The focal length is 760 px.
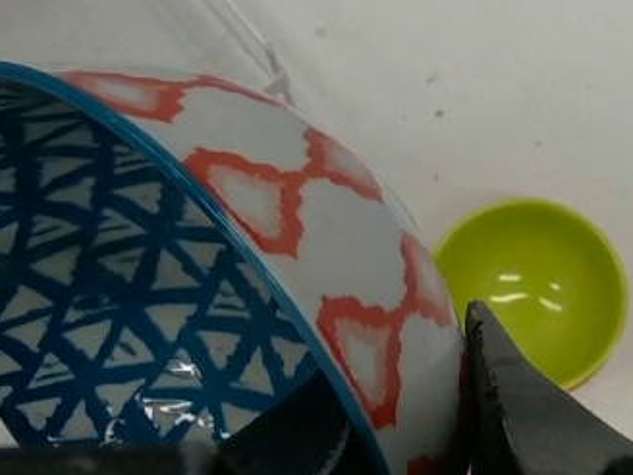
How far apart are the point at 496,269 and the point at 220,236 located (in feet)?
0.988

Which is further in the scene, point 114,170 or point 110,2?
point 110,2

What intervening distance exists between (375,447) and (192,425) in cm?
9.6

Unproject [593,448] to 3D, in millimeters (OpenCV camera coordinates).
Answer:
(29, 22, 77)

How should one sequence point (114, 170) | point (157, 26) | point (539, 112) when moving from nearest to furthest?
1. point (114, 170)
2. point (539, 112)
3. point (157, 26)

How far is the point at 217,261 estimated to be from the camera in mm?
171

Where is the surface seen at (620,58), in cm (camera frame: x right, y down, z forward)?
(21.2, -12.5, 50.2)

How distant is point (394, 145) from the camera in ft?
1.689

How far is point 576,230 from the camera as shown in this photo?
1.356 ft

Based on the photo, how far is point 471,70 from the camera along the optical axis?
52.0cm

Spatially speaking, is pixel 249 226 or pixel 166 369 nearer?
pixel 249 226

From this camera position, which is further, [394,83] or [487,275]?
[394,83]

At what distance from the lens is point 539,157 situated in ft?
1.618

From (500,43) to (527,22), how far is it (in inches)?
1.04

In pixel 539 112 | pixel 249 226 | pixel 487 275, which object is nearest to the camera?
pixel 249 226

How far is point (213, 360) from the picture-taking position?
17.7cm

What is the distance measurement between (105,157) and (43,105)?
0.060ft

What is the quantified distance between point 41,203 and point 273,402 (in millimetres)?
64

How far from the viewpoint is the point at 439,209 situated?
1.627 ft

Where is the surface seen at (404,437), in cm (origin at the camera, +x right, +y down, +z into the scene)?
(1.1, 2.5, 9.5)

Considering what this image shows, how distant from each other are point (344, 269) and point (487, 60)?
1.494ft

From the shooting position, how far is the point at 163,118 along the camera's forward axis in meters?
0.099

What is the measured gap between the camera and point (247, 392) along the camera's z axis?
0.577 ft
